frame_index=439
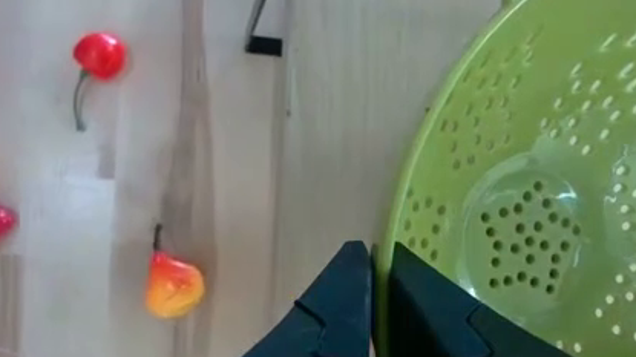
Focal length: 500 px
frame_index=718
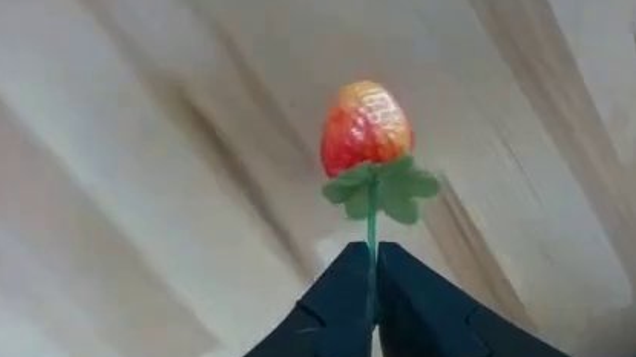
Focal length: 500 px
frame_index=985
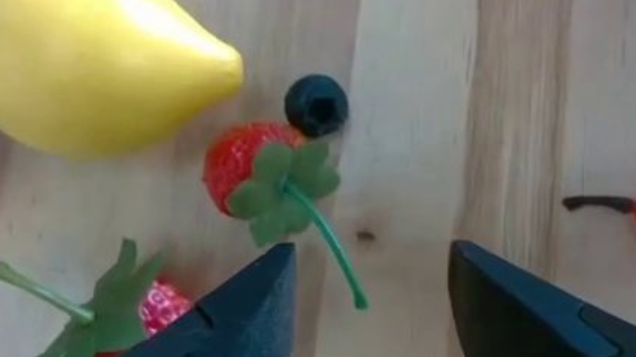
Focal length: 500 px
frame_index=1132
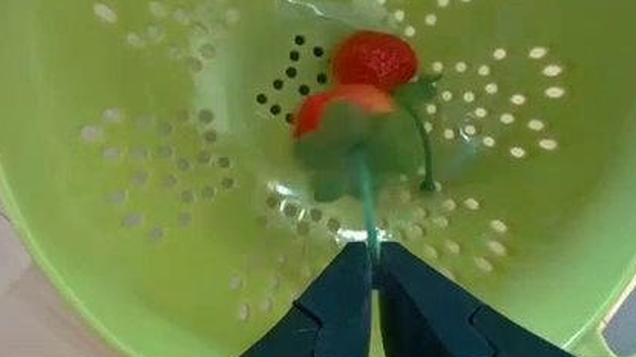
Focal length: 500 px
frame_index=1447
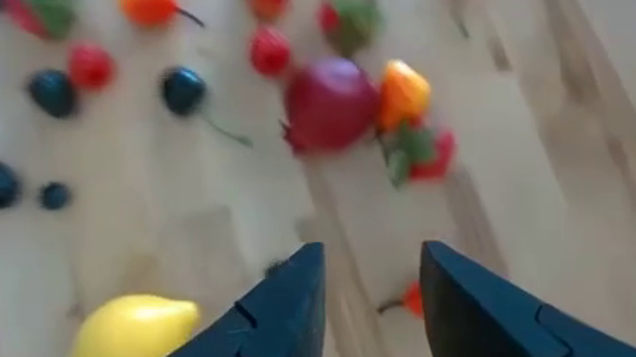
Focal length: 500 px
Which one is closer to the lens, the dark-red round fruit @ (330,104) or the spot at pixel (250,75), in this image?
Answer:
the dark-red round fruit @ (330,104)
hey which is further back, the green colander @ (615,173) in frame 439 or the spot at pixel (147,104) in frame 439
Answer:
the spot at pixel (147,104) in frame 439
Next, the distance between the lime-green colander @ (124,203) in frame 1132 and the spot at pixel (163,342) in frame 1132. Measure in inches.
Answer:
about 1.3 inches
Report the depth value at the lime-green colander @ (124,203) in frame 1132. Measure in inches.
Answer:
about 4.6 inches
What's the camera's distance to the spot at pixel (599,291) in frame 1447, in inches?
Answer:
about 10.2 inches
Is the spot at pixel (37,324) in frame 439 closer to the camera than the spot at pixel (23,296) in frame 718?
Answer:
no
